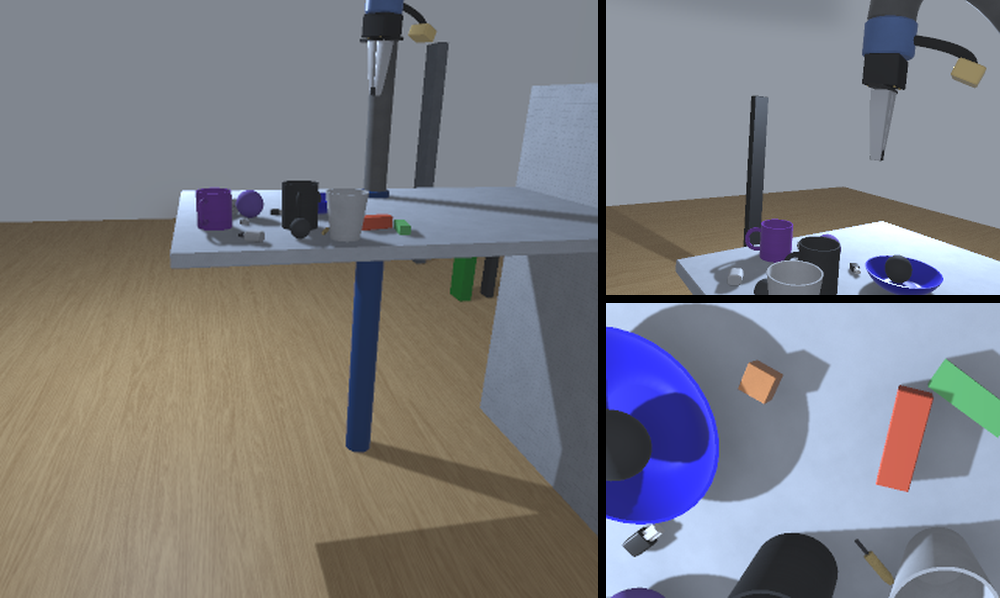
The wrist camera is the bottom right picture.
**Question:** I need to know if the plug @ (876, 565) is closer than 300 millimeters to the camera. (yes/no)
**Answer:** no

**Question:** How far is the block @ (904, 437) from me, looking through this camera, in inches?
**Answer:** 14.4 inches

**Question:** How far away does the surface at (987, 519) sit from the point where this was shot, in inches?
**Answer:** 15.6 inches

